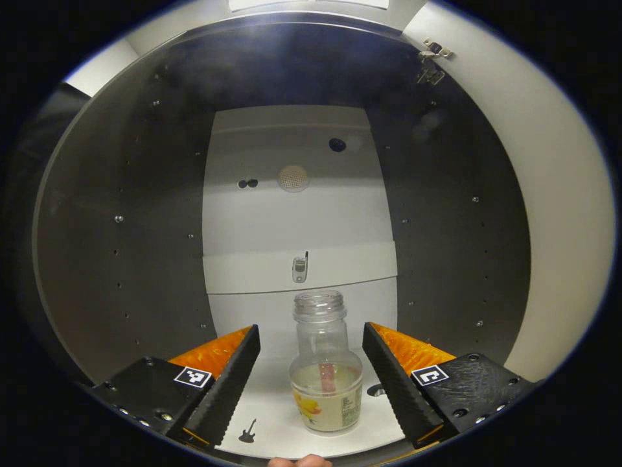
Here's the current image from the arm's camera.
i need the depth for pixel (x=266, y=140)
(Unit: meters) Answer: 0.364 m
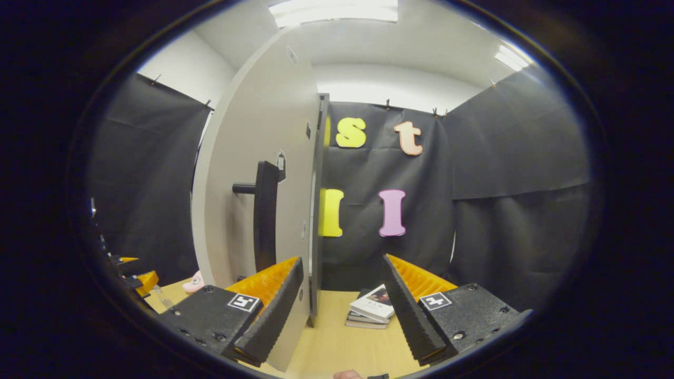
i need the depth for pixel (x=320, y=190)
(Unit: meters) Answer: 0.478 m
